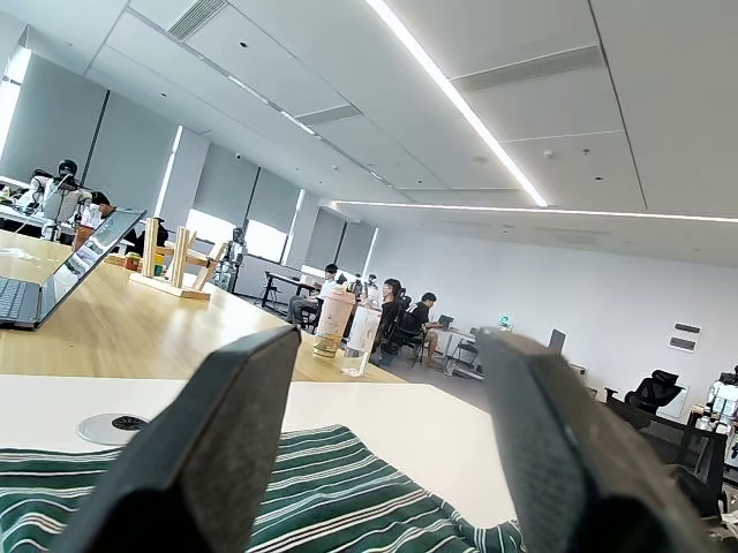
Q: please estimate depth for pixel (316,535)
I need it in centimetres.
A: roughly 24.8 centimetres
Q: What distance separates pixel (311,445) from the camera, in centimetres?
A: roughly 37.7 centimetres
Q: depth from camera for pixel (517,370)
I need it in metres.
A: roughly 0.072 metres
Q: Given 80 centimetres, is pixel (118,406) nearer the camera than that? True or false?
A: true
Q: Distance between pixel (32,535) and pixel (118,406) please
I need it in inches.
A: roughly 6.9 inches
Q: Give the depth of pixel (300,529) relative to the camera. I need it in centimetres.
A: roughly 24.8 centimetres
